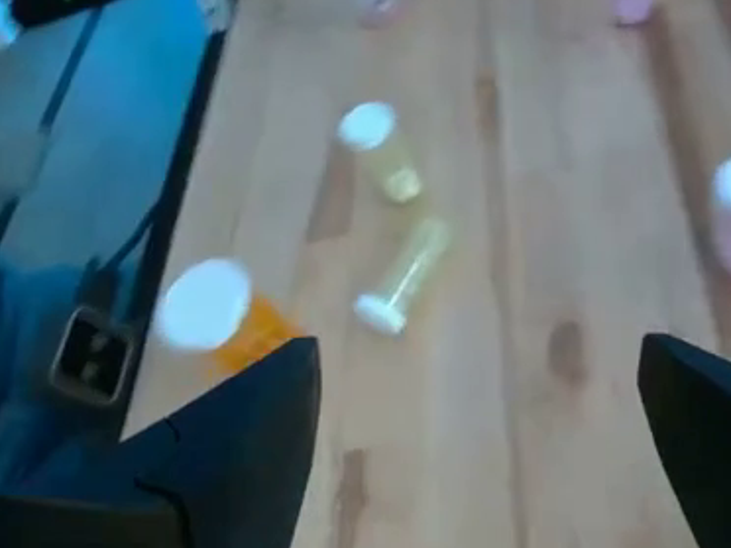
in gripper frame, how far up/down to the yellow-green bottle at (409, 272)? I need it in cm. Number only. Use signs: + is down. 7.1
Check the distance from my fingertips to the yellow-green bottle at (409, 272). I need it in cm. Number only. 22.7
